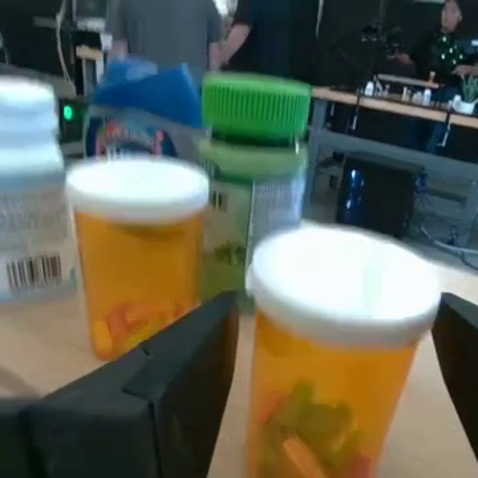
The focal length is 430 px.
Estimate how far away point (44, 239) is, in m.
0.170
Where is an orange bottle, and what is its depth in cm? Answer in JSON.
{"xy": [336, 348], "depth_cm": 8.6}
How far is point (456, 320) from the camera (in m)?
0.093
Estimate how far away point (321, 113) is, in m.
3.065
